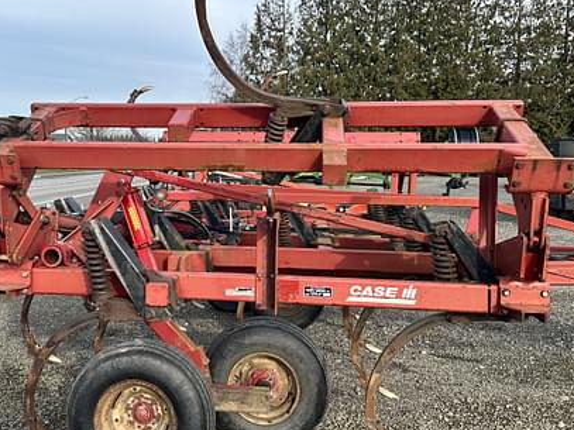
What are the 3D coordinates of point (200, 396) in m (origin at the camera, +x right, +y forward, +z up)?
(-0.39, 3.19, -0.82)

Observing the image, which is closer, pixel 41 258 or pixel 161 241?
pixel 41 258

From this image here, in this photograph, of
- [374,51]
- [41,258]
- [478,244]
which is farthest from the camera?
[374,51]

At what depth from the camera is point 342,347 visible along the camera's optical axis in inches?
225

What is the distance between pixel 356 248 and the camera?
18.0ft

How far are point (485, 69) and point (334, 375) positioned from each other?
25.8m

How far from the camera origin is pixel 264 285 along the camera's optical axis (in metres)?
3.59

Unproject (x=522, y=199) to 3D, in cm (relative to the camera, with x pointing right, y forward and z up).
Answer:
(108, 342, 7)

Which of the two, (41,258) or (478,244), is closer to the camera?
(41,258)

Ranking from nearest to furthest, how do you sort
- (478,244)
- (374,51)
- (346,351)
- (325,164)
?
1. (325,164)
2. (478,244)
3. (346,351)
4. (374,51)

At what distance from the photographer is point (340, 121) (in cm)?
359

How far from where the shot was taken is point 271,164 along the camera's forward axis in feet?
10.5

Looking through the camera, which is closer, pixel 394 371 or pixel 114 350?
pixel 114 350

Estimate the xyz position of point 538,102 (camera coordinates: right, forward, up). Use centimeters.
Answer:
(970, 2877, 439)

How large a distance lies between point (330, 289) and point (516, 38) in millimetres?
29215

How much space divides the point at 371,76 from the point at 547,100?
6988 millimetres

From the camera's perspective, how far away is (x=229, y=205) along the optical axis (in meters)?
7.90

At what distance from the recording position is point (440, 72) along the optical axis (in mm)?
28228

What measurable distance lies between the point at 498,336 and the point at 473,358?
29.9 inches

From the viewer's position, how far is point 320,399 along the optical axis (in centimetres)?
367

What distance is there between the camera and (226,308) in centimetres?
656

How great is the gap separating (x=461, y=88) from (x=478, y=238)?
2453 cm

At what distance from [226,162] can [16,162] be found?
104 centimetres
